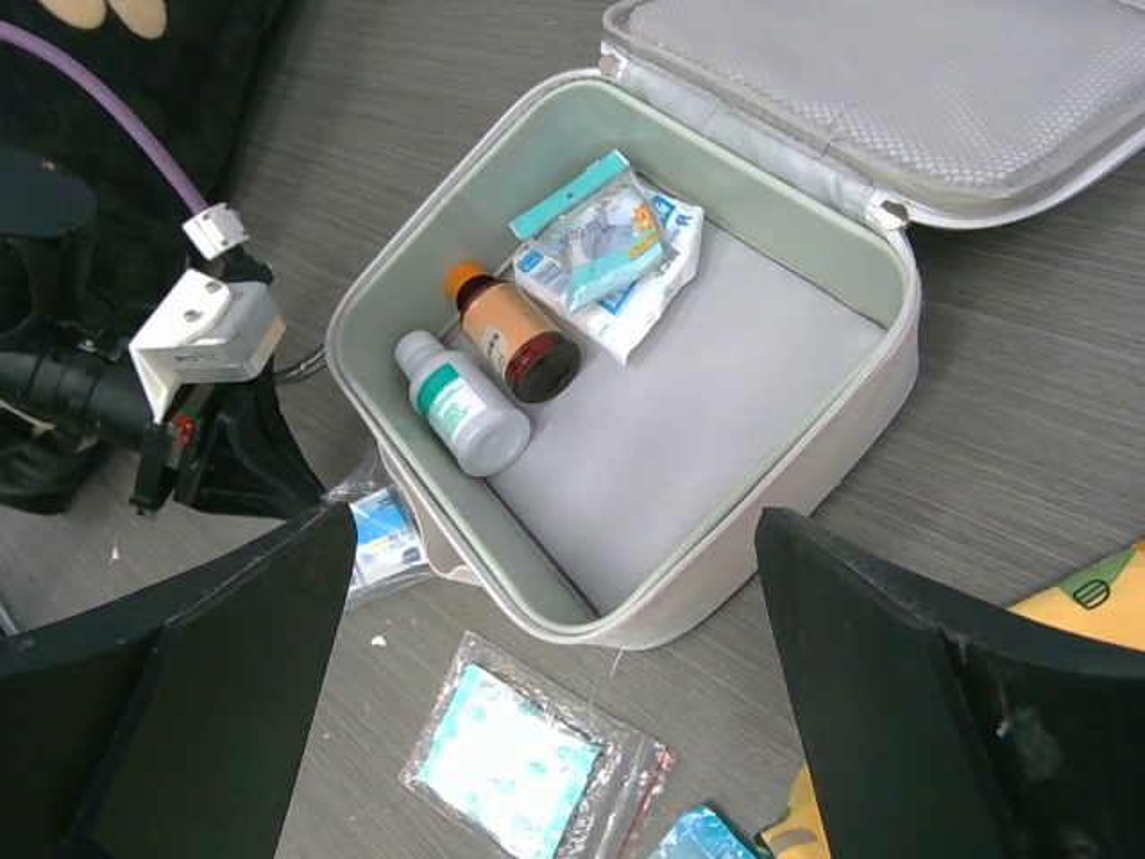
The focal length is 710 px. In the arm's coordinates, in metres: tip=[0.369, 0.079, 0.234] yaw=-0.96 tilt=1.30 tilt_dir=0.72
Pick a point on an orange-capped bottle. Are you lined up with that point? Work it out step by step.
Orange-capped bottle: pixel (523, 344)
Going straight down, the gripper lands at: (735, 642)
Error right in the image ≈ -0.090 m
Error up in the image ≈ 0.156 m
Image right, in the arm's axes = (cos(yaw), sin(yaw)) = (cos(-0.96), sin(-0.96)) = (0.574, -0.819)
Image up, in the arm's axes = (-sin(yaw), cos(yaw)) = (0.819, 0.574)
Move = error right × image right + error up × image up = -0.090 × (0.574, -0.819) + 0.156 × (0.819, 0.574) = (0.076, 0.163) m
New position = tip + move = (0.369, 0.079) + (0.076, 0.163) = (0.445, 0.242) m
Distance to move = √(0.076² + 0.163²) = 0.180 m
Lined up (within 0.02 m)? 0.180 ≥ 0.02, so no
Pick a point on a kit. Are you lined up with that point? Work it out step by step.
Kit: pixel (825, 126)
Going straight down, the gripper lands at: (735, 642)
Error right in the image ≈ 0.076 m
Error up in the image ≈ 0.197 m
Image right, in the arm's axes = (cos(yaw), sin(yaw)) = (cos(-0.96), sin(-0.96)) = (0.574, -0.819)
Image up, in the arm's axes = (-sin(yaw), cos(yaw)) = (0.819, 0.574)
Move = error right × image right + error up × image up = 0.076 × (0.574, -0.819) + 0.197 × (0.819, 0.574) = (0.205, 0.051) m
New position = tip + move = (0.369, 0.079) + (0.205, 0.051) = (0.574, 0.130) m
Distance to move = √(0.205² + 0.051²) = 0.211 m
Lined up (within 0.02 m)? 0.211 ≥ 0.02, so no
